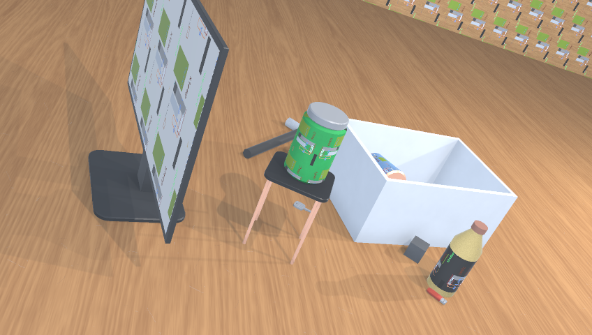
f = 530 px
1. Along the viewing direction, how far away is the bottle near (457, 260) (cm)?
Approx. 108.1 cm.
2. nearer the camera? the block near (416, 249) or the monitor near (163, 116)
The monitor.
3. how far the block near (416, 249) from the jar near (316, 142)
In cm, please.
Approx. 41.1 cm.
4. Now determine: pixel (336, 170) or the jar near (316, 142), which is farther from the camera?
Pixel (336, 170).
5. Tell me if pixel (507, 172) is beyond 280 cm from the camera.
No.
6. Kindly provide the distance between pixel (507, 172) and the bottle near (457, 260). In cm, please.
Approx. 89.0 cm.
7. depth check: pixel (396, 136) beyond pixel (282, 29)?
No.
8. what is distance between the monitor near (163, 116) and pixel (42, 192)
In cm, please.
Approx. 27.9 cm.
